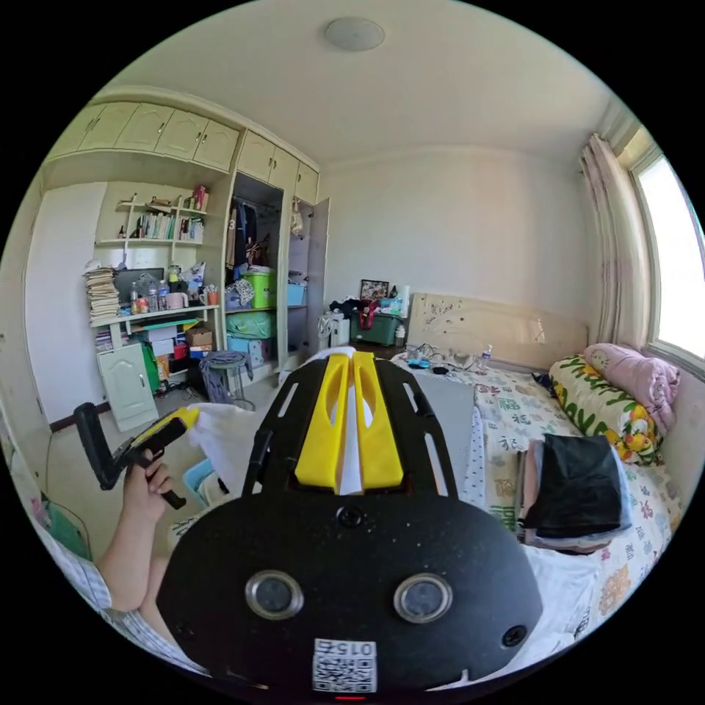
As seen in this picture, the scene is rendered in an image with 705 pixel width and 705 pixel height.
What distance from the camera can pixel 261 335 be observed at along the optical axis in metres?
3.208

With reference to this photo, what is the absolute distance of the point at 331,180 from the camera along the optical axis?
3.217 metres

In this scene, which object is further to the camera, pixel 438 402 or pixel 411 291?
pixel 411 291

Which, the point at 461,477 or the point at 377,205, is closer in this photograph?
the point at 461,477

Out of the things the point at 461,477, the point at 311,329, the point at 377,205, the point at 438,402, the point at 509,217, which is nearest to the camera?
the point at 461,477

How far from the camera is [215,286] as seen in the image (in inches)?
95.66

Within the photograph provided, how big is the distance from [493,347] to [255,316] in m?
3.664

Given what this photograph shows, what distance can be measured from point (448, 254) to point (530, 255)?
1288mm

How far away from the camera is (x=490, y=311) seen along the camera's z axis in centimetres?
258.5

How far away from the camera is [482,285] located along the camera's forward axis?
8.553ft

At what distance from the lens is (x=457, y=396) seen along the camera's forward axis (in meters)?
1.692

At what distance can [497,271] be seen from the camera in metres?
2.461

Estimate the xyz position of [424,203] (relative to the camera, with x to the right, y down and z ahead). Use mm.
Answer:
(1111, -2500, 2679)

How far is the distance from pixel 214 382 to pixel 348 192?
3870 mm

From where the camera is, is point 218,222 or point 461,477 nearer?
point 461,477

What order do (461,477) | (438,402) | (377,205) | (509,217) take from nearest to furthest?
1. (461,477)
2. (438,402)
3. (509,217)
4. (377,205)

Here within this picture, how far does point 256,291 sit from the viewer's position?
116.77 inches

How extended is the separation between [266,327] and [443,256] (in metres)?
3.008

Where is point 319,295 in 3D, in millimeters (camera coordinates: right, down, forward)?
(-665, -1207, 3779)

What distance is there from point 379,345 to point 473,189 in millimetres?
2951

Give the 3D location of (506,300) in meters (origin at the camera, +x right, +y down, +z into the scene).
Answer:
(2.198, -0.857, 2.487)

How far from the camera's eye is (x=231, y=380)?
2.699m

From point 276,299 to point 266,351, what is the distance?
3.098 ft
